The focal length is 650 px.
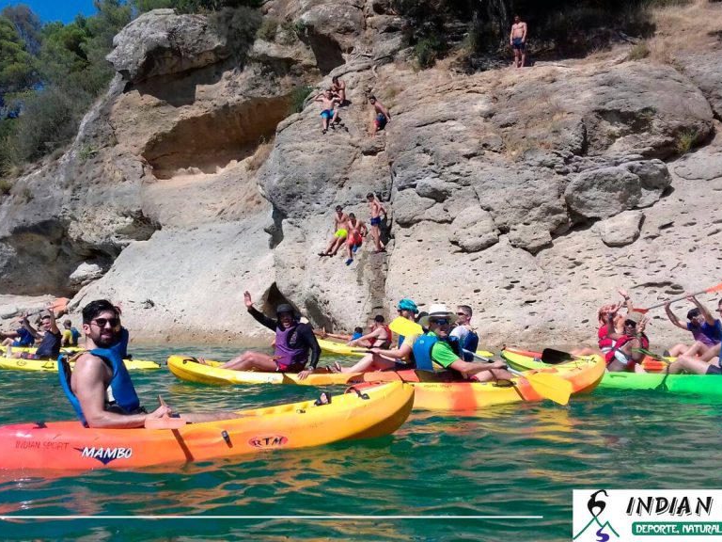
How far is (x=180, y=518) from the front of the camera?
3.18m

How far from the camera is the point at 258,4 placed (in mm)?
21522

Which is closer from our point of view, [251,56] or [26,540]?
[26,540]

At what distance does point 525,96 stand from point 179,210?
11283 millimetres

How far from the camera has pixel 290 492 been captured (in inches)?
142

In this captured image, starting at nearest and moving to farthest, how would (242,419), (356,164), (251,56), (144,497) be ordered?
(144,497) → (242,419) → (356,164) → (251,56)

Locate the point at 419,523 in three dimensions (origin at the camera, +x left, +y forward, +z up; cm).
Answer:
(-27, 309, -118)

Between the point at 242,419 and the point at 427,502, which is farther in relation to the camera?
the point at 242,419

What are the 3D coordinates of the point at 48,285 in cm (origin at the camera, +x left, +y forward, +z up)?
(1127, 2304, -53)

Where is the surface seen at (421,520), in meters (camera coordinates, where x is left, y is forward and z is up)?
(-0.29, 3.13, -1.18)

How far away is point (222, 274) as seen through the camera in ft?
55.8

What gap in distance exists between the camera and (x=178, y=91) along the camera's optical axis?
2142 cm

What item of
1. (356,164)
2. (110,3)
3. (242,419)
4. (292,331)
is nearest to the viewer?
(242,419)

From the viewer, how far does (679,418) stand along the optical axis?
555 cm

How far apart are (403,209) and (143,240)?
416 inches

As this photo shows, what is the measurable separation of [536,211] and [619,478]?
9.43 m

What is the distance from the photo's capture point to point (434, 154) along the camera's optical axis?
13624 mm

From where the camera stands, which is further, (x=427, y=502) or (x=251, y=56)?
(x=251, y=56)

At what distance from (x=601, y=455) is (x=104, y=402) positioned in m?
3.22

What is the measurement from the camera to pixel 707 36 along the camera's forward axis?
1432cm

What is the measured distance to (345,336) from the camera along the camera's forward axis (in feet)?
43.7

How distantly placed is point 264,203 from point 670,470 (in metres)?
16.1

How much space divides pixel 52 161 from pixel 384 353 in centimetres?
2034
